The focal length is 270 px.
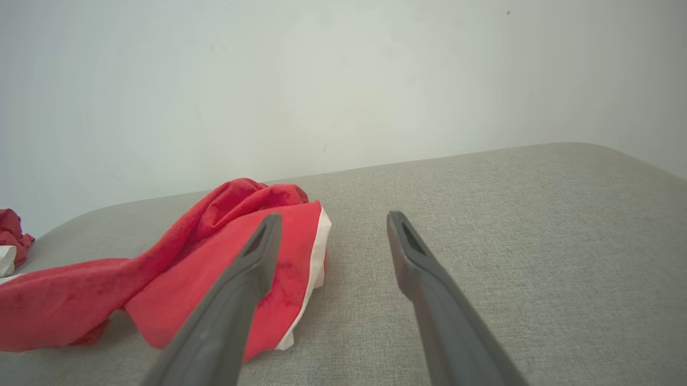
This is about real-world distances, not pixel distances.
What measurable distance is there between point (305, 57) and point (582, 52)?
1.739ft

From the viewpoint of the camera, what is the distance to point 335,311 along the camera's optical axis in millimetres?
207

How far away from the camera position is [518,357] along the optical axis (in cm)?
15.9

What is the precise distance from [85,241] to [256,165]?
354 mm

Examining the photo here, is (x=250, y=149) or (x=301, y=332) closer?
(x=301, y=332)

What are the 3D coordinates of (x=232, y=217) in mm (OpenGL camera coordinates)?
(-103, -2, -234)

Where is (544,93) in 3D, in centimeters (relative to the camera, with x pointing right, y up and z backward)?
(39.4, 24.5, -51.3)

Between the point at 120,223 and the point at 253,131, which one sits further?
the point at 253,131

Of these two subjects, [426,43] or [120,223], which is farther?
[426,43]

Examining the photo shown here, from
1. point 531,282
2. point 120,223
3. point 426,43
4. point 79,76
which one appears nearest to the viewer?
point 531,282

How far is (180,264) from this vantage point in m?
0.212

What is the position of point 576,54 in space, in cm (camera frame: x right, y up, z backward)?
(43.3, 30.6, -47.6)

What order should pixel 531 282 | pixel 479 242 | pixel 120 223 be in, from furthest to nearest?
1. pixel 120 223
2. pixel 479 242
3. pixel 531 282

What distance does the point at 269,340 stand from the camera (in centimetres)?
17.9

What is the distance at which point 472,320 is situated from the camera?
2.58 inches

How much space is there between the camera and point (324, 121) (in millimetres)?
579

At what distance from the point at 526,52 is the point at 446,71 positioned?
0.487ft

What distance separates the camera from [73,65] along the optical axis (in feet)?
1.815

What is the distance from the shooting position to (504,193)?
11.88 inches

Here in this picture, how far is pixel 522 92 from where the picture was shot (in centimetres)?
51.7

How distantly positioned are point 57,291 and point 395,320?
0.849ft

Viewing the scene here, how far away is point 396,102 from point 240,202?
1.408 feet

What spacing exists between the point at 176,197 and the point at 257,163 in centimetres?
20.7
